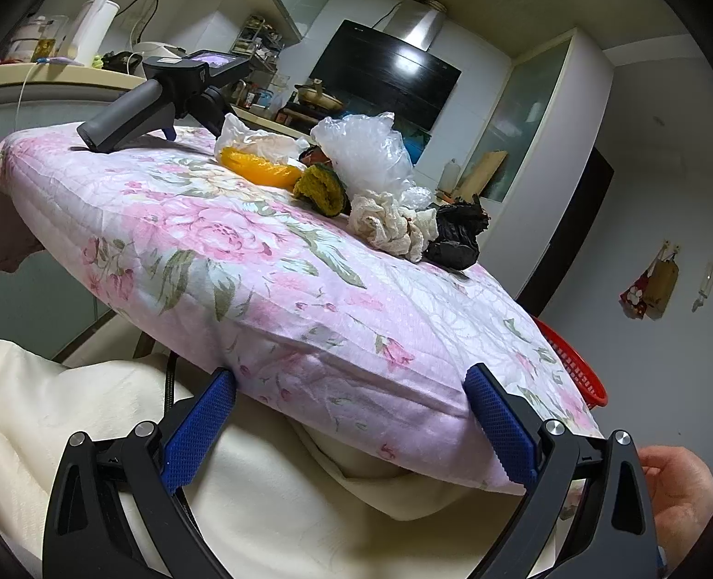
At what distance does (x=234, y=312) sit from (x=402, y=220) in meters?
0.165

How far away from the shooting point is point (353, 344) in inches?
3.89

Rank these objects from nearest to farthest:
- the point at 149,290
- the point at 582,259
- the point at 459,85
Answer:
the point at 149,290 → the point at 459,85 → the point at 582,259

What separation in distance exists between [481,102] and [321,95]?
3.687 feet

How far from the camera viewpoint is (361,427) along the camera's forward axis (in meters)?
0.091

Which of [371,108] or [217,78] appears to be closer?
[217,78]

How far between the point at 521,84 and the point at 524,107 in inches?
12.57

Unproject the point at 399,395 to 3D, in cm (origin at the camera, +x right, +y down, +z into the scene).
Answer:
(1.5, 3.7, 9.4)

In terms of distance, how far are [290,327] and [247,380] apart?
0.027m

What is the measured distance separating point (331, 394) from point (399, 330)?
0.136ft

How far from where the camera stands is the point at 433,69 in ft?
4.542

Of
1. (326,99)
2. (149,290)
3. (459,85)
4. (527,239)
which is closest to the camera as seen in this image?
(149,290)

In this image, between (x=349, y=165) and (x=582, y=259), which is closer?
(x=349, y=165)

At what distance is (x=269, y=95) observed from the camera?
4.743ft

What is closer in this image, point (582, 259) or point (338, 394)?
point (338, 394)

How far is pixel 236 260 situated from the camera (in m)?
0.106

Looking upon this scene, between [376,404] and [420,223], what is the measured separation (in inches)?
6.99

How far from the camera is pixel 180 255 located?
9.6 cm

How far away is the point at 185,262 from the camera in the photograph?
0.095 meters

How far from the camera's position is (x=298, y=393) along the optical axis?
9.2 centimetres

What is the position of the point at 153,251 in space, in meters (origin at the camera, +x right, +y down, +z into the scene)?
(-0.082, -0.015, 0.093)

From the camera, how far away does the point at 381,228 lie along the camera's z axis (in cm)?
21.6

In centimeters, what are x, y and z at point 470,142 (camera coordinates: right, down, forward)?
(79.0, -101.6, 166.0)
